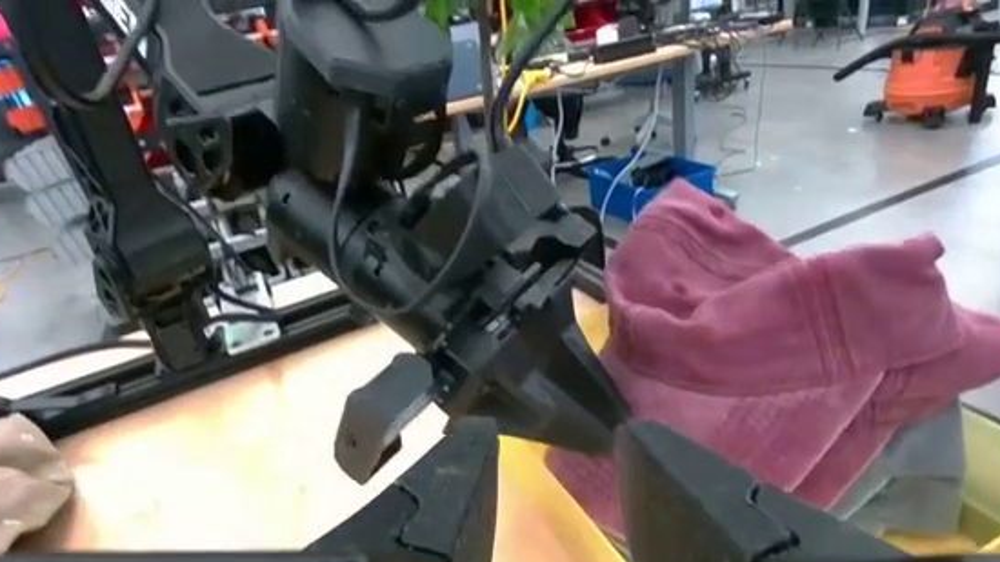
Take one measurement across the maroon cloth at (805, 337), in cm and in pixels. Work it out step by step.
Physical size ≈ 16.8 cm
Edges: (620, 245), (944, 406)
Size in pixels = √((944 − 620)² + (406 − 245)²) = 362 px
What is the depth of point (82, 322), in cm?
261.0
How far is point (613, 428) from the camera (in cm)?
29.0
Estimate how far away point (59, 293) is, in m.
2.989
